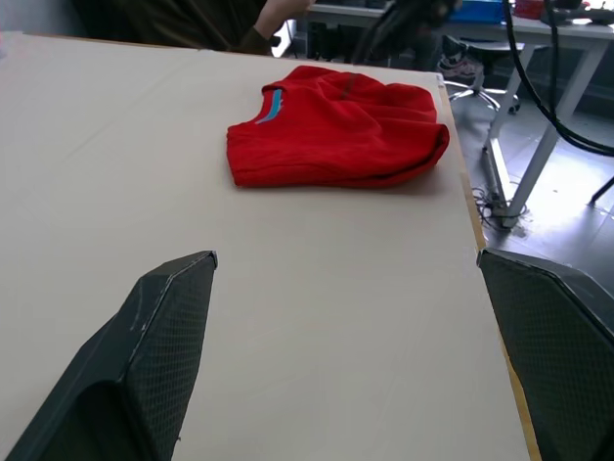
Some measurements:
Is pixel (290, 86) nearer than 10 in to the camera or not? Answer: No
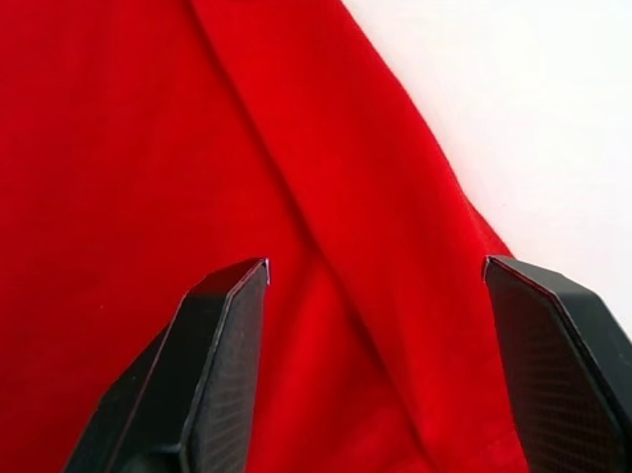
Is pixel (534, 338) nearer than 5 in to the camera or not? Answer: Yes
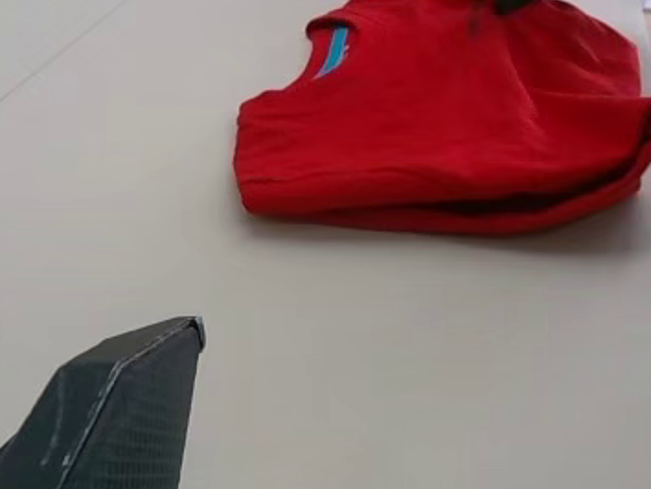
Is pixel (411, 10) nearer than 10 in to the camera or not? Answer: No
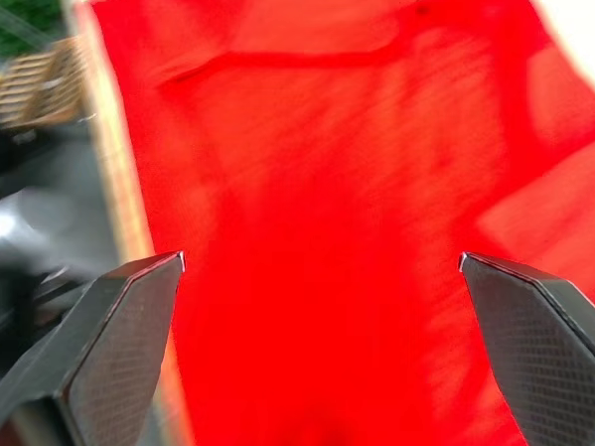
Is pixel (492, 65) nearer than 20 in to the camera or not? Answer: Yes
